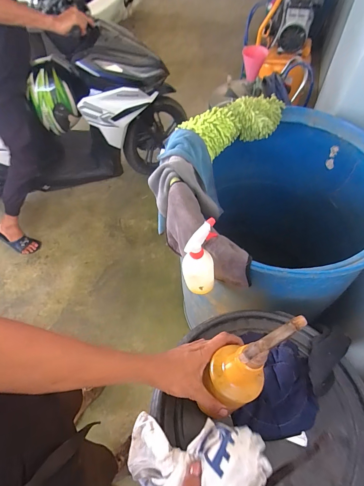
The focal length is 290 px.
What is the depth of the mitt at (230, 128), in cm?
87.7
